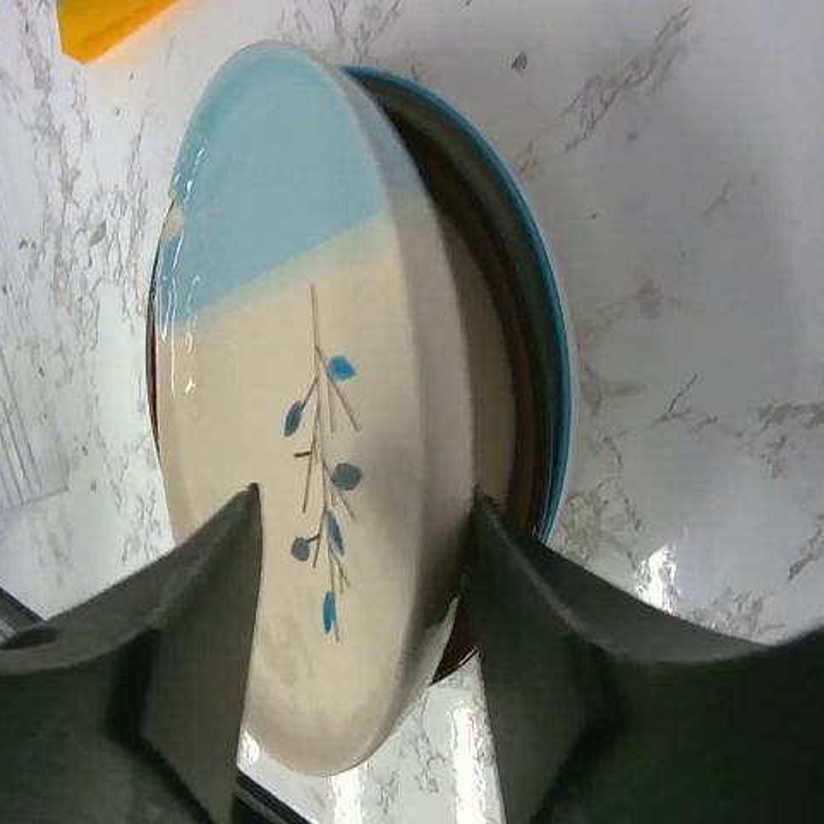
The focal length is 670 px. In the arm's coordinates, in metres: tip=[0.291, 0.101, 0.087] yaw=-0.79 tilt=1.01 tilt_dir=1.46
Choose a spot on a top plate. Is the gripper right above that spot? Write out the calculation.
Top plate: at (263, 261)
Where the gripper would land: (373, 504)
Offset right in the image ≈ -0.061 m
Offset up in the image ≈ 0.058 m
Image right, in the arm's axes = (cos(yaw), sin(yaw)) = (cos(-0.79), sin(-0.79)) = (0.704, -0.710)
Image up, in the arm's axes = (-sin(yaw), cos(yaw)) = (0.710, 0.704)
Move = offset right · image right + offset up · image up = -0.061 · (0.704, -0.710) + 0.058 · (0.710, 0.704) = (-0.002, 0.084) m
Target = tip + move = (0.291, 0.101) + (-0.002, 0.084) = (0.289, 0.185) m
Length of the move = √((-0.002)² + 0.084²) = 0.084 m
Lined up (within 0.02 m)? 0.084 ≥ 0.02, so no
